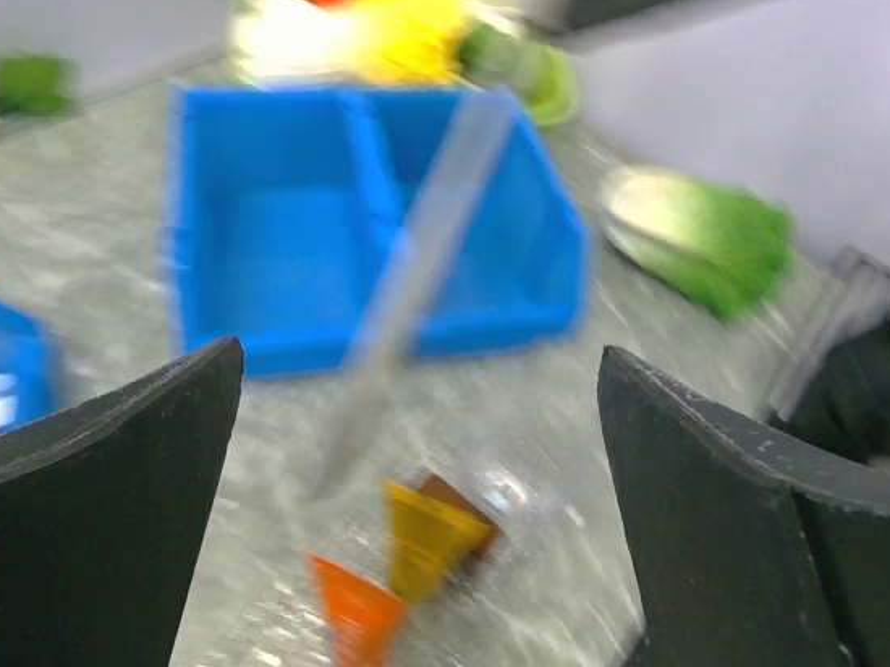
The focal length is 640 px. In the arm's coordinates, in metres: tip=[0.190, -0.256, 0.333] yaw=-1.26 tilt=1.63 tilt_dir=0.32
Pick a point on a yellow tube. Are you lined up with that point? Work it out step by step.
Yellow tube: pixel (434, 533)
Going straight down, the gripper lands at: (367, 583)
Error right in the picture ≈ 0.029 m
Error up in the picture ≈ 0.026 m
Picture right, in the arm's axes = (cos(yaw), sin(yaw)) = (cos(-1.26), sin(-1.26)) = (0.306, -0.952)
Picture up, in the arm's axes = (-sin(yaw), cos(yaw)) = (0.952, 0.306)
Move = error right · picture right + error up · picture up = 0.029 · (0.306, -0.952) + 0.026 · (0.952, 0.306) = (0.034, -0.020) m
Target = tip + move = (0.190, -0.256) + (0.034, -0.020) = (0.224, -0.276) m
Length of the move = √(0.034² + (-0.020)²) = 0.039 m
Lined up (within 0.02 m)? 0.039 ≥ 0.02, so no
